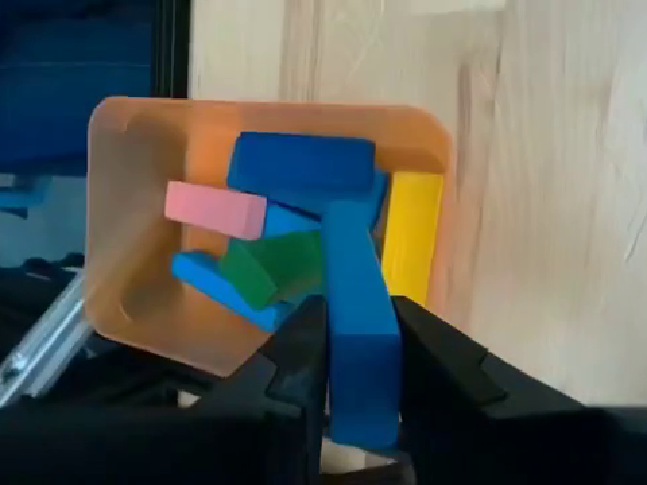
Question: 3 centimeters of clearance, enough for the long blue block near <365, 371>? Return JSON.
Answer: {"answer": true}

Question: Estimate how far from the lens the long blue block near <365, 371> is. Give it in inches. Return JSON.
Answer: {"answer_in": 3.3}

